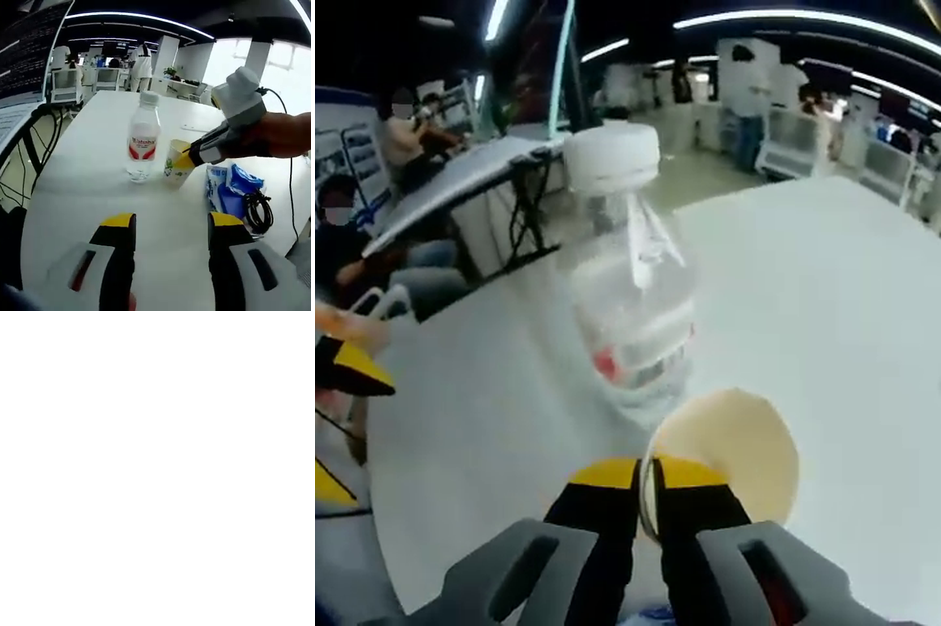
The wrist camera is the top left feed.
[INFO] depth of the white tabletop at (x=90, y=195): 0.23 meters
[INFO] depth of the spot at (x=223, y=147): 0.17 meters
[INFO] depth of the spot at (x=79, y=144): 0.35 meters
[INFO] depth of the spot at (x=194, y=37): 3.72 meters
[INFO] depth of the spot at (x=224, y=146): 0.17 meters
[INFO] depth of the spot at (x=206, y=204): 0.26 meters
